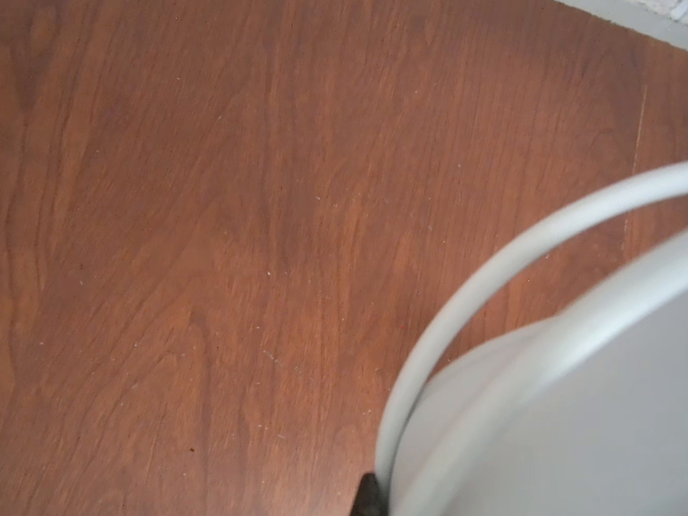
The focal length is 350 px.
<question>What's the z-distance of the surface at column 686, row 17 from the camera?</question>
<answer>Roughly 0.258 m.</answer>
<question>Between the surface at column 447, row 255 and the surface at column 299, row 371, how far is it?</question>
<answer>Somewhere around 0.109 m.</answer>
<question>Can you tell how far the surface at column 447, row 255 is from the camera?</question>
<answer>0.215 m from the camera.</answer>
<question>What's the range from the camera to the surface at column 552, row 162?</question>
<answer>Close to 0.225 m.</answer>
